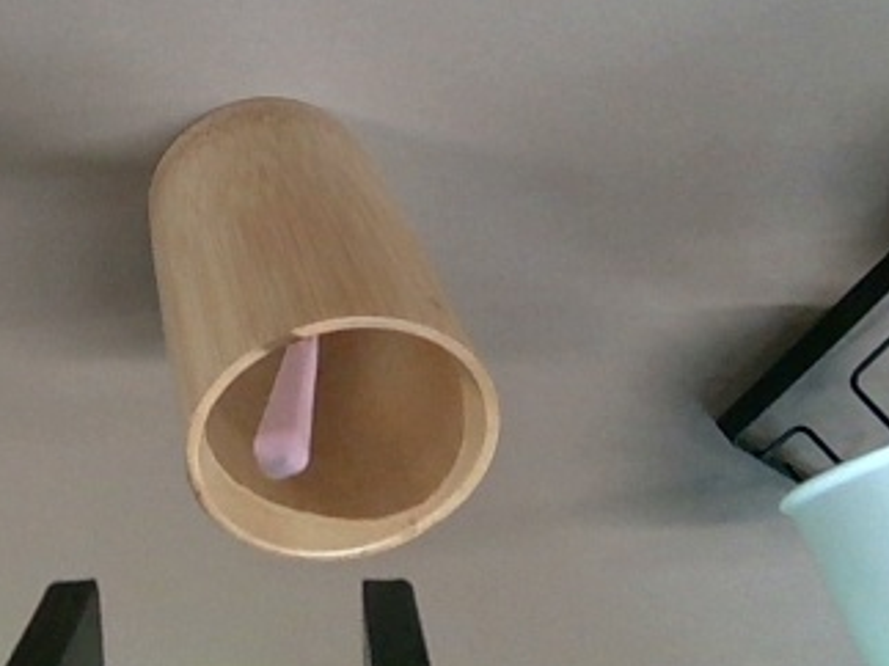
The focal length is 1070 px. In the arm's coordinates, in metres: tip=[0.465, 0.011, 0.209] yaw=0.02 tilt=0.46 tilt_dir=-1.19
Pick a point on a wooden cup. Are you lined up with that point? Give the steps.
Wooden cup: pixel (282, 240)
Going straight down, the gripper lands at: (148, 99)
Error right in the picture: about 0.029 m
Error up in the picture: about -0.005 m
Picture right, in the arm's axes = (cos(yaw), sin(yaw)) = (cos(0.02), sin(0.02)) = (1.000, 0.020)
Picture up, in the arm's axes = (-sin(yaw), cos(yaw)) = (-0.020, 1.000)
Move = error right * picture right + error up * picture up = 0.029 * (1.000, 0.020) + (-0.005) * (-0.020, 1.000) = (0.029, -0.004) m
Target = tip + move = (0.465, 0.011) + (0.029, -0.004) = (0.494, 0.007) m
Distance to move = sqrt(0.029^2 + (-0.004)^2) = 0.029 m
Lined up (within 0.02 m)? 0.029 >= 0.02, so no
